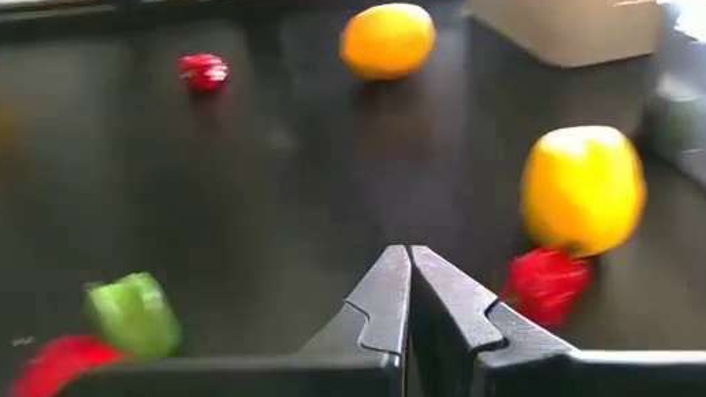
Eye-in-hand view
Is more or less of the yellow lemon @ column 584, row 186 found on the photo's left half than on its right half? less
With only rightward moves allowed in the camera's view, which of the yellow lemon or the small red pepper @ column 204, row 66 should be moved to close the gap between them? the small red pepper
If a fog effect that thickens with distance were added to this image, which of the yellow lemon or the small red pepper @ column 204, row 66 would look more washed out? the small red pepper
